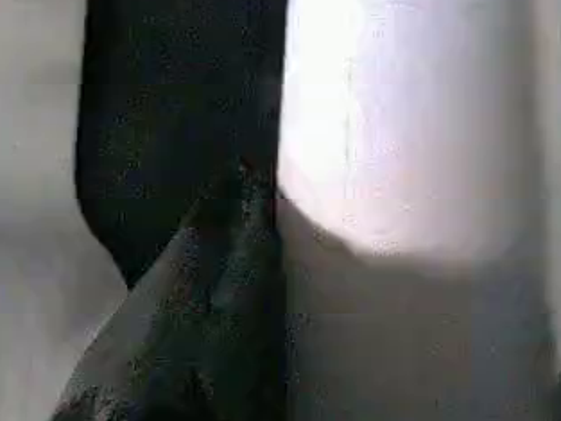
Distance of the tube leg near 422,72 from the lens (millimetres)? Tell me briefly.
Looking through the camera, the tube leg near 422,72 is about 82mm away.
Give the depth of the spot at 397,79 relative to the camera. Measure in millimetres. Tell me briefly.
The range from the camera to the spot at 397,79 is 83mm.
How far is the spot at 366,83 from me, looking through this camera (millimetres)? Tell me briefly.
The spot at 366,83 lies at roughly 85mm from the camera.
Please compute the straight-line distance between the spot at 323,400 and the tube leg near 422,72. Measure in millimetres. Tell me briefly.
Measured in 3D, the distance from the spot at 323,400 to the tube leg near 422,72 is 40mm.
